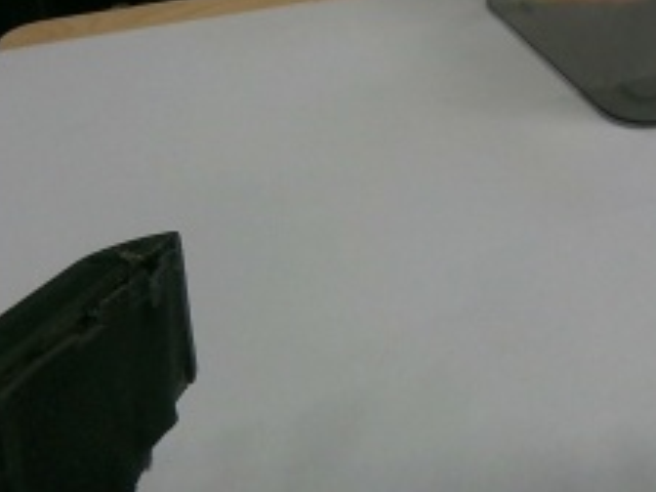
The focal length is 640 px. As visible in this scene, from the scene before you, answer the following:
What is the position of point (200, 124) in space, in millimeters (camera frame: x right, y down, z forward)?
(-56, -55, 304)

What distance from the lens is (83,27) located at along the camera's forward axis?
0.46 meters

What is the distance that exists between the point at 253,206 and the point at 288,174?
2.2cm

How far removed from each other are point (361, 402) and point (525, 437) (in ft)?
0.15

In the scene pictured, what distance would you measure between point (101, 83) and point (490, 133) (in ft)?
0.66

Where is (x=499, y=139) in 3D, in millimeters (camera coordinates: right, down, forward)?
(73, -46, 263)

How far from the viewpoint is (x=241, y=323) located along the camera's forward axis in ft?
0.68

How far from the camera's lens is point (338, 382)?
7.30 inches

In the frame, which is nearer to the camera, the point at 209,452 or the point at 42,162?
the point at 209,452

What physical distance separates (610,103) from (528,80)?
0.158 ft

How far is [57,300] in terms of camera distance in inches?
2.99

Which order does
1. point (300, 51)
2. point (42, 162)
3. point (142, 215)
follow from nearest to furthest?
point (142, 215)
point (42, 162)
point (300, 51)

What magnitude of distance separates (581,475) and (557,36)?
0.21 m

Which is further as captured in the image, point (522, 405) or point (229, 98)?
point (229, 98)

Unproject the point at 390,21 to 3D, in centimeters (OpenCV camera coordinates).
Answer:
(3.7, -12.9, 36.3)

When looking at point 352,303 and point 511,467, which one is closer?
point 511,467

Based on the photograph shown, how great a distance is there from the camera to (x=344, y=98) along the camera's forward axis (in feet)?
1.00

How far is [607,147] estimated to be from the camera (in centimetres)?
24.7

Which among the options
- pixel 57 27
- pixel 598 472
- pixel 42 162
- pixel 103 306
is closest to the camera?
pixel 103 306

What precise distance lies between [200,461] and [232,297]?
0.192 ft

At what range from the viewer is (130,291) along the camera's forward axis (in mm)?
80

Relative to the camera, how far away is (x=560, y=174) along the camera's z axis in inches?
9.41

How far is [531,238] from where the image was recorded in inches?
8.48
